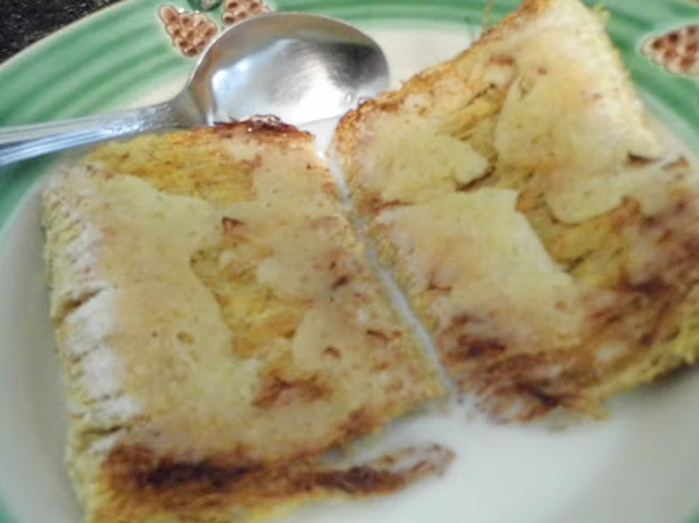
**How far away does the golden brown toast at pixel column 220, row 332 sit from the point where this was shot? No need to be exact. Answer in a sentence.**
Seen from the camera, the golden brown toast at pixel column 220, row 332 lies at a depth of 28 centimetres.

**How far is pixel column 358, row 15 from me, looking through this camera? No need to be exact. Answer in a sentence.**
From the lens, pixel column 358, row 15 is about 35 centimetres away.

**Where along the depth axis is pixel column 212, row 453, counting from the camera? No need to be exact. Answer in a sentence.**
The camera sees pixel column 212, row 453 at a depth of 27 centimetres.

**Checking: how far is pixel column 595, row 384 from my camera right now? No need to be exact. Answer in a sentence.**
From the viewpoint of this photo, pixel column 595, row 384 is 28 centimetres away.

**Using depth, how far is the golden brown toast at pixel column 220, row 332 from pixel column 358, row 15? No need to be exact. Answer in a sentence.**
Pixel column 358, row 15 lies at a distance from the golden brown toast at pixel column 220, row 332 of about 11 centimetres.

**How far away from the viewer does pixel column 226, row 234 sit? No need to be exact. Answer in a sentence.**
Along the camera's viewing axis, pixel column 226, row 234 is 30 centimetres out.

